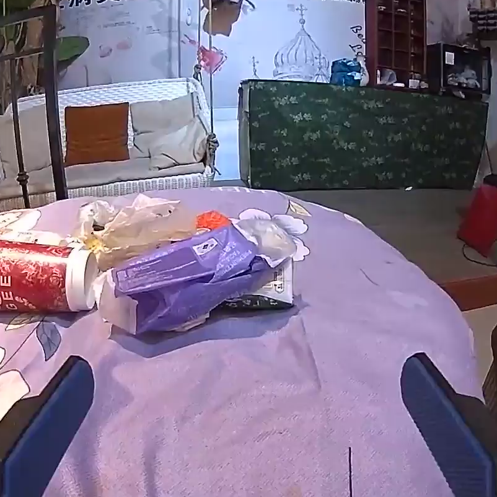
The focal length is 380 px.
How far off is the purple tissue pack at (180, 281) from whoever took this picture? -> 12.0 in.
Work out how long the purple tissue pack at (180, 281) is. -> 4.4 in or so.
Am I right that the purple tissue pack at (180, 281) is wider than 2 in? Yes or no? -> yes
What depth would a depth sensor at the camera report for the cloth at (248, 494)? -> Estimated at 7.5 in.
